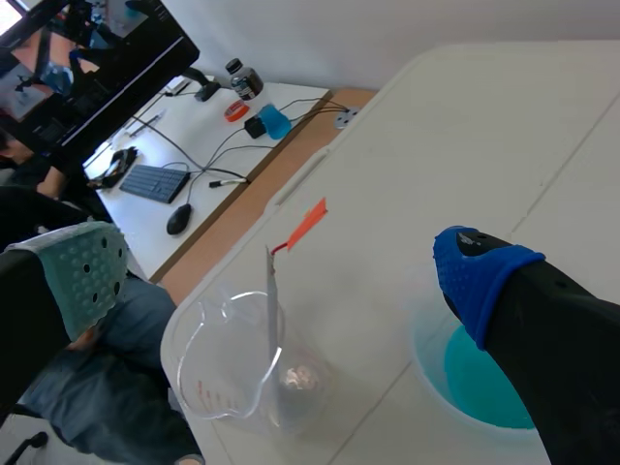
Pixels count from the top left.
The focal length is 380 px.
Q1. Estimate depth: the point at (252,280). Tell me briefly.
A1. The depth is 42.5cm.

Q2. Give me the depth of the point at (281,152). Tell me briefly.
A2. Close to 99.4cm.

Q3. Of the two, the point at (43,446) and the point at (299,405), which is closest to the camera? Tell me briefly.
A3. The point at (299,405) is closest.

Q4. Which of the point at (472,65) and the point at (93,94) is the camera farther from? Tell me briefly.
A4. The point at (93,94) sits farther back.

